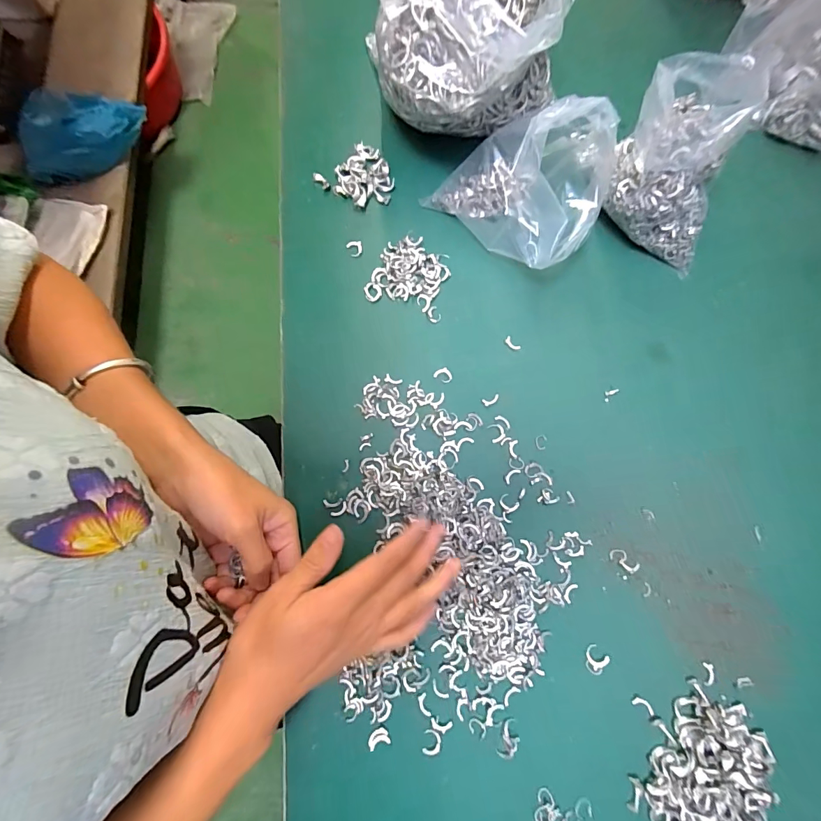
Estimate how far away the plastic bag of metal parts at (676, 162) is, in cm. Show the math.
Endpoints: (749, 53), (653, 256)
Actual size ≈ 17.7 cm
Size in pixels = √((749 - 653)² + (256 - 53)²) = 225 px
Focal length ≈ 420 px
Distance = focal length · actual size / size in pixels = 420 · 17.7 / 225 = 33.0 cm
